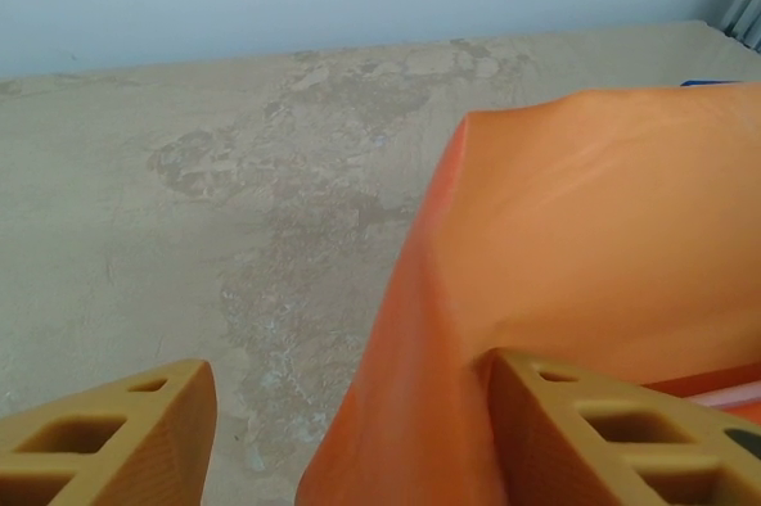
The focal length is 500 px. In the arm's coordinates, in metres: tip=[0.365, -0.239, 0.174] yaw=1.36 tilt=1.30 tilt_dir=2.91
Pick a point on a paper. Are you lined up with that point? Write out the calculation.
Paper: at (581, 236)
Going straight down, the gripper lands: below the picture
Gap right in the picture: about 0.045 m
Gap up in the picture: about 0.021 m
Picture right, in the arm's axes = (cos(yaw), sin(yaw)) = (cos(1.36), sin(1.36)) = (0.209, 0.978)
Picture up, in the arm's axes = (-sin(yaw), cos(yaw)) = (-0.978, 0.209)
Move = gap right * picture right + gap up * picture up = 0.045 * (0.209, 0.978) + 0.021 * (-0.978, 0.209) = (-0.011, 0.048) m
Target = tip + move = (0.365, -0.239) + (-0.011, 0.048) = (0.354, -0.191) m
Length of the move = sqrt((-0.011)^2 + 0.048^2) = 0.049 m
Lined up (within 0.02 m)? 0.049 >= 0.02, so no
